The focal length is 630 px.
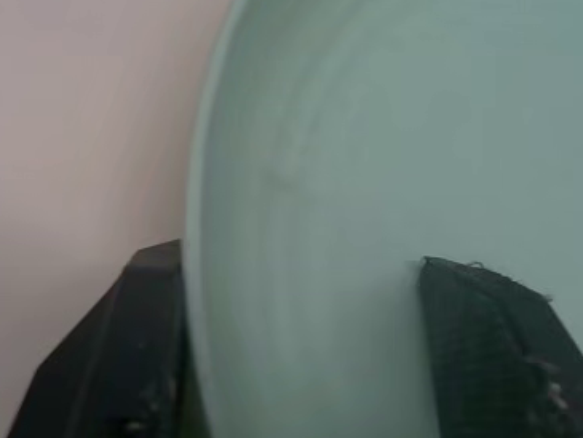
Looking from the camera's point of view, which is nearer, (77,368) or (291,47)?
(77,368)

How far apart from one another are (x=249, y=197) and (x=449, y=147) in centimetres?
4.0

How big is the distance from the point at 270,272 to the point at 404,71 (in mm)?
46

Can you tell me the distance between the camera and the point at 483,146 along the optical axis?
11.9 centimetres

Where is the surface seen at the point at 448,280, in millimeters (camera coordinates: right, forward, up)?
(23, 94, -9)

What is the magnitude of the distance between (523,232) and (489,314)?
0.043m

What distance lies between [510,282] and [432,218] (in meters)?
0.028

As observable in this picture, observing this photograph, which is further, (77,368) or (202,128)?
(202,128)

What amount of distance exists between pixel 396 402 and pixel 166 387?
4.6 cm

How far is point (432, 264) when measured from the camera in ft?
0.336

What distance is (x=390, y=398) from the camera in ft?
0.329

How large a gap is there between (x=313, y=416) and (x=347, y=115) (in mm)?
52

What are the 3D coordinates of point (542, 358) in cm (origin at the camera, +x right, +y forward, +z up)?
(2.8, 7.1, -1.6)

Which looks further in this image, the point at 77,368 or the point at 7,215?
the point at 7,215

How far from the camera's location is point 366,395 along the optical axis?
0.328 feet

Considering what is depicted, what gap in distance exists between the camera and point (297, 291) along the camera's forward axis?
0.103 metres

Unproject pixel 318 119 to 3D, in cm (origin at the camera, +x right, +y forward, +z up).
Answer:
(0.5, 11.0, 1.7)

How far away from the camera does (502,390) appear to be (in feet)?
0.247

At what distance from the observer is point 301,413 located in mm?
97

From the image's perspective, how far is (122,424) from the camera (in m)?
0.064

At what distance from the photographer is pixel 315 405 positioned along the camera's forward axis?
0.320 feet
